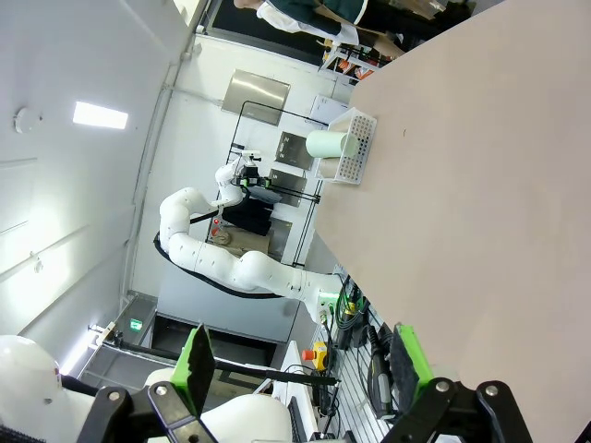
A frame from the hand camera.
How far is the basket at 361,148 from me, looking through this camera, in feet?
2.8

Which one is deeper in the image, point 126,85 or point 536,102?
point 126,85

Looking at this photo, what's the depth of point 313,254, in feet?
13.9

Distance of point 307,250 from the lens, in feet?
14.6

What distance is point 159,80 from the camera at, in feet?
11.8

